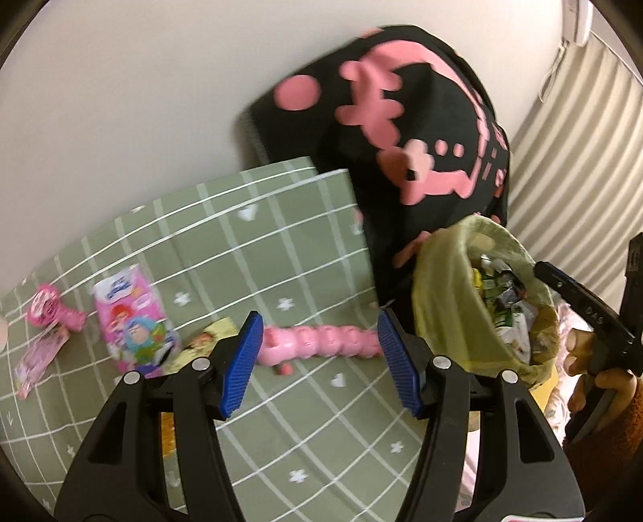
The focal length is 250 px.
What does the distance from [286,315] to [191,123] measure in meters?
0.22

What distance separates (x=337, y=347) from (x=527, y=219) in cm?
204.0

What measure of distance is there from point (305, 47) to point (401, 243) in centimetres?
27.5

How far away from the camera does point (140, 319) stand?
0.547ft

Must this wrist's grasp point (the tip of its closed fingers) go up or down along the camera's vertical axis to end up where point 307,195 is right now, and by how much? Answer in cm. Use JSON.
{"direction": "up", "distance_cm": 9.3}

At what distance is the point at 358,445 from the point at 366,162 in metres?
0.30

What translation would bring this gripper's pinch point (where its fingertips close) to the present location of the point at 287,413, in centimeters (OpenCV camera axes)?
(-2.8, 10.6, 5.8)

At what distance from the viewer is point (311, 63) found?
192 millimetres

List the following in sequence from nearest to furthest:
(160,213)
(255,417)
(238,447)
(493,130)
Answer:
(238,447) → (255,417) → (160,213) → (493,130)

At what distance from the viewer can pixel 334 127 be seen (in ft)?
0.83

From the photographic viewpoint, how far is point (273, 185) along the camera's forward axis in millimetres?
246

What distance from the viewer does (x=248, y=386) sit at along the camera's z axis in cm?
19.4

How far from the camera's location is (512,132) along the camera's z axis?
114.8 centimetres

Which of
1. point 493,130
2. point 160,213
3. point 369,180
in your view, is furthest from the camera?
point 493,130

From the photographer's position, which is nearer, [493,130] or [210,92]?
[210,92]

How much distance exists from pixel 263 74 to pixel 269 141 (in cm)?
7.6

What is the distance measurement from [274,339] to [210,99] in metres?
0.23

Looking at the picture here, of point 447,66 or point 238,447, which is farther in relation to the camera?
point 447,66

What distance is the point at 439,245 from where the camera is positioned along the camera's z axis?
0.25 m

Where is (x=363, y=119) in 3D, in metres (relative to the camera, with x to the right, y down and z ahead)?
(0.051, -0.155, 0.243)

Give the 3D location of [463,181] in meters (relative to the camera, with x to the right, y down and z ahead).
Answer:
(0.222, -0.117, 0.318)

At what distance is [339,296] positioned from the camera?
270 millimetres

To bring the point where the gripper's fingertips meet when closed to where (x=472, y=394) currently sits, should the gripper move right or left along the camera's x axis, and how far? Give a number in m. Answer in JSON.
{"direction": "right", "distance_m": 0.050}

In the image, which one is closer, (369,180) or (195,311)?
(195,311)

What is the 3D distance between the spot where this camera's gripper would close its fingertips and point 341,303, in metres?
0.15

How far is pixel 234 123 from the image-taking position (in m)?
0.22

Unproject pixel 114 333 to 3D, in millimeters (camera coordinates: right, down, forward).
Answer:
(-174, 65, 149)
